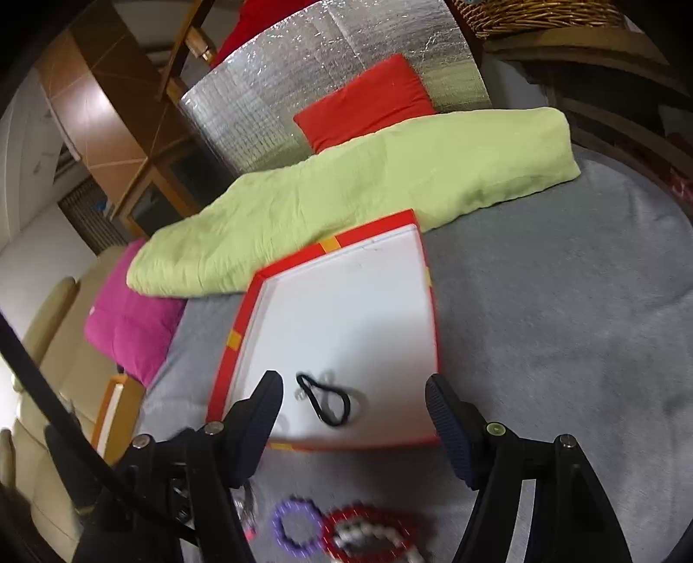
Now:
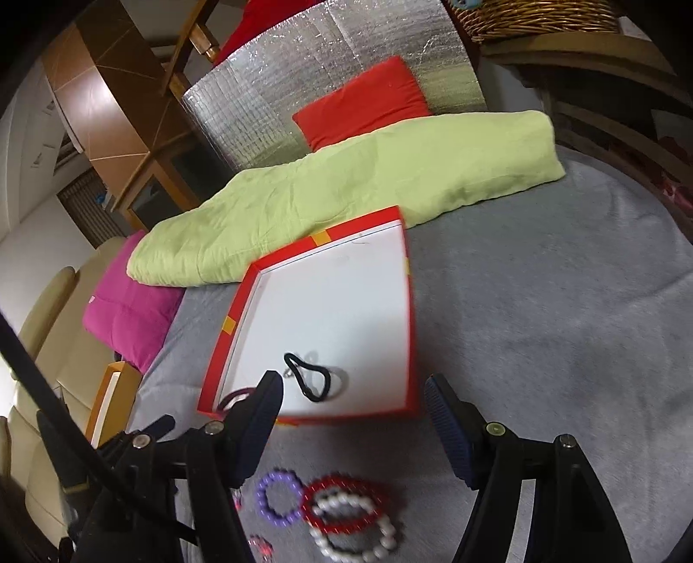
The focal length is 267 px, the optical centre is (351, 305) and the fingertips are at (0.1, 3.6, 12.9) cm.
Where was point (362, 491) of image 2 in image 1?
[387, 522]
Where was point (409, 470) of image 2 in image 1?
[438, 500]
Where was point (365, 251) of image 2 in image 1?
[377, 258]
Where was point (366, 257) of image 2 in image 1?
[379, 263]
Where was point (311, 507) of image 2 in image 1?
[332, 538]
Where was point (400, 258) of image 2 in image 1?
[418, 266]
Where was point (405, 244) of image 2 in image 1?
[423, 251]
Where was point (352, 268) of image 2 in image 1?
[364, 275]
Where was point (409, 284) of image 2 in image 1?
[431, 296]
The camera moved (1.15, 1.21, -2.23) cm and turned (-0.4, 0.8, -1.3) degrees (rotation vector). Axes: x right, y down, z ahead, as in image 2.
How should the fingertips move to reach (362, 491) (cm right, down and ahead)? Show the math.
Match in image 1: (387, 522)
Lens distortion: too large to triangulate
Estimated depth ~ 15.7 cm
Right of the camera ~ 0.8 cm
Down from the camera ~ 13.4 cm
From the fingertips = (right, down, depth) - fingertips = (0.8, 13.4, 15.7) - (0.1, 3.6, 12.9) = (0.7, 9.8, 2.8) cm
Between the fingers? no
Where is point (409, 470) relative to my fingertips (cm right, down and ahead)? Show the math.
Match in image 1: (438, 500)
Lens distortion: too large to triangulate
Estimated depth ~ 16.1 cm
Right of the camera ~ 4.2 cm
Down from the camera ~ 11.8 cm
From the fingertips = (right, down, depth) - fingertips = (4.2, 11.8, 16.1) - (0.1, 3.6, 12.9) = (4.1, 8.2, 3.2) cm
Between the fingers? no
